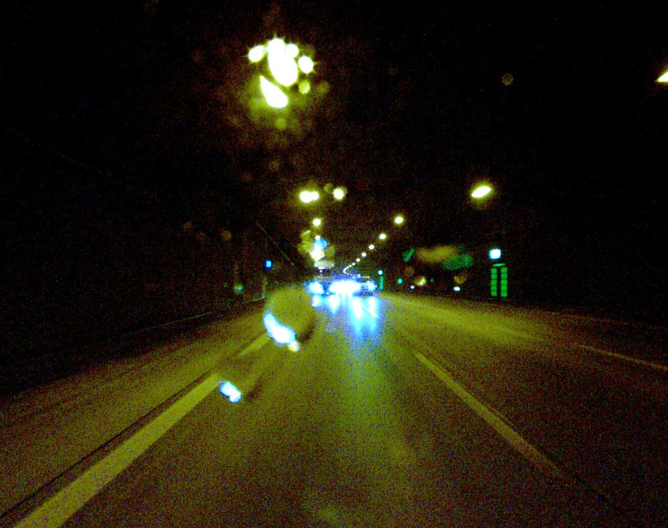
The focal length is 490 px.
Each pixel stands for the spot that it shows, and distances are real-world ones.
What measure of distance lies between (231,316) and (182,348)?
32.6 feet

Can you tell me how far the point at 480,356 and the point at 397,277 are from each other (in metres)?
64.0

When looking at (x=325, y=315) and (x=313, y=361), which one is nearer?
(x=313, y=361)

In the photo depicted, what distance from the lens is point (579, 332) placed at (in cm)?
1364

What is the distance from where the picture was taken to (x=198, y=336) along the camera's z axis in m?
15.2

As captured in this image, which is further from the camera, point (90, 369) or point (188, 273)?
point (188, 273)

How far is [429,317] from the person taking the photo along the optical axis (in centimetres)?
1994

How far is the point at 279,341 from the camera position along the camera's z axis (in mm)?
13499

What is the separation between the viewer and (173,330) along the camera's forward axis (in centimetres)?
1585

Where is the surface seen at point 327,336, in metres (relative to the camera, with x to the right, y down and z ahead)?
(-0.20, 2.13, 14.32)

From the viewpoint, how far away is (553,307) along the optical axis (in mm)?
22346

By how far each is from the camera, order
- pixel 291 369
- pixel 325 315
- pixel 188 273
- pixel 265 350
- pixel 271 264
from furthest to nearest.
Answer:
pixel 271 264 > pixel 325 315 > pixel 188 273 > pixel 265 350 > pixel 291 369

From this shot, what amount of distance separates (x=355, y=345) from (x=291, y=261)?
63364 mm

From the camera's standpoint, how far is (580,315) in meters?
18.8

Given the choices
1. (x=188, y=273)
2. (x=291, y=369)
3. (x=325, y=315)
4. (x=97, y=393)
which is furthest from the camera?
(x=325, y=315)

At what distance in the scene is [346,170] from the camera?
15415mm

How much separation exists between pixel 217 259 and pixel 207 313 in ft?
10.6

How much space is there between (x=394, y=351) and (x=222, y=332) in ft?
24.3

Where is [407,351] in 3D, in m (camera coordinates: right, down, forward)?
(1.66, 1.99, 11.11)

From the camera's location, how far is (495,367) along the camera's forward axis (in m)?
8.88

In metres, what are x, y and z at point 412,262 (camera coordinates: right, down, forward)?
(9.80, -0.16, 61.56)

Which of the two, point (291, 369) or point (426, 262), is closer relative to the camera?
point (291, 369)

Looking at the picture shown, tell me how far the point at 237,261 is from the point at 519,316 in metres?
16.3
